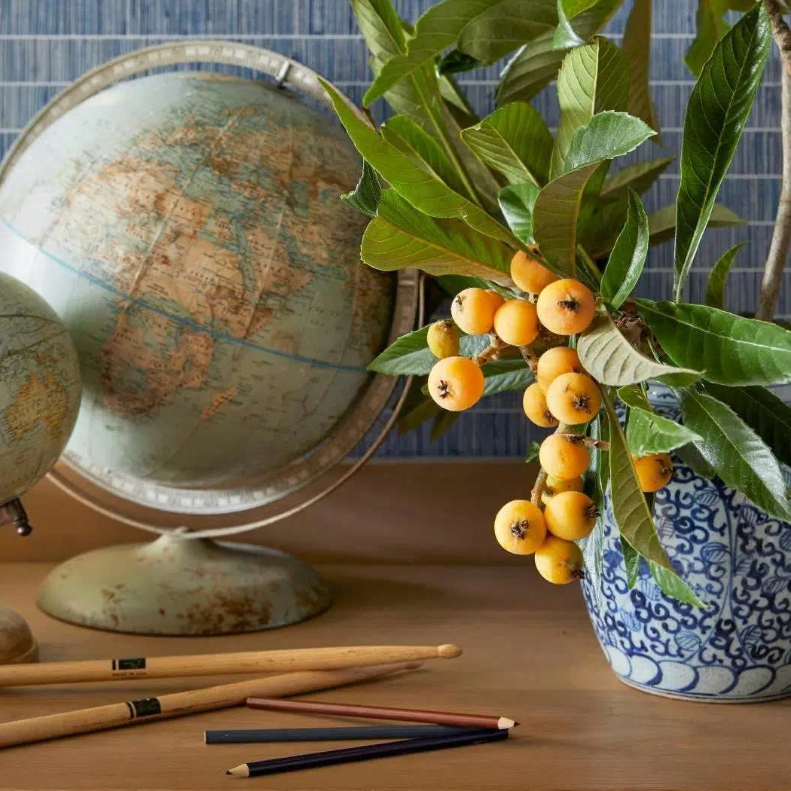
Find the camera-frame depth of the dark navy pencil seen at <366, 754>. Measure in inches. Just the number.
47.0
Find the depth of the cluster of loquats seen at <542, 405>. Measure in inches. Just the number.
46.3
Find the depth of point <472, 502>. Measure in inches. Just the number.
63.2
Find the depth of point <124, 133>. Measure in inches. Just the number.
55.9
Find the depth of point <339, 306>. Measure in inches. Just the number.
55.6
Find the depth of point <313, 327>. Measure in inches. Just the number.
55.2
